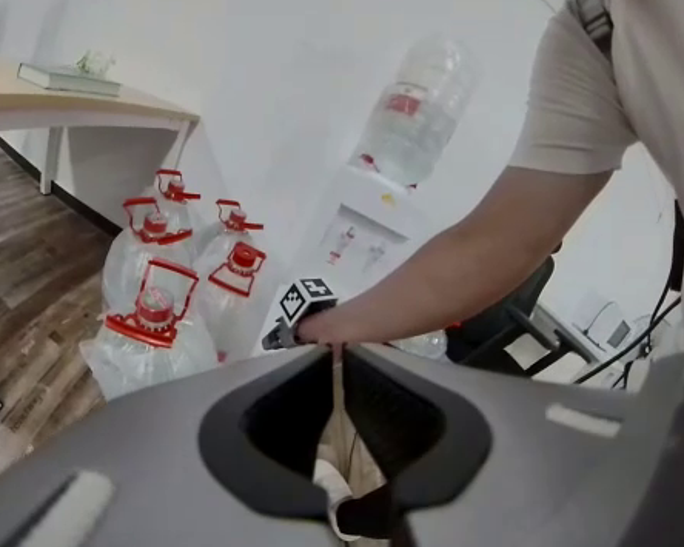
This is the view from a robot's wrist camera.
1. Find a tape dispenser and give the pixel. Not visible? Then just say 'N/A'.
N/A
2. I'd like to know how much farther the spot at (515,139) is than the dispenser at (370,233) from where the camera is. Tell me briefly. Not visible? Then just say 'N/A'.
Approximately 10.9 cm.
3. For this image, determine the depth of the spot at (307,90). Tell me briefly.
About 69.8 cm from the camera.
4. Estimate depth: the spot at (364,319). Tell me briefly.
It's 32.3 cm away.
